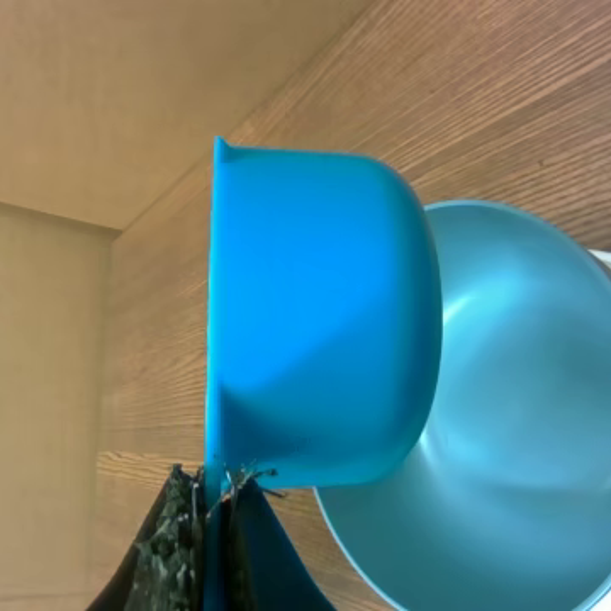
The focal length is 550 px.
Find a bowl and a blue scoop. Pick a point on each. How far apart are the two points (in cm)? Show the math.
Bowl: at (499, 525), depth ≈ 25.6 cm
Blue scoop: at (323, 282), depth ≈ 9.8 cm
Offset in the image plane ≈ 15.5 cm
Depth offset = 25.6 - 9.8 = 15.8 cm
Distance = sqrt(offset in the image plane^2 + depth offset^2) = sqrt(15.5^2 + 15.8^2) = 22.1 cm
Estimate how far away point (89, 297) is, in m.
0.944
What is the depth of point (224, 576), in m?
0.069
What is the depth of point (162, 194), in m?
0.792
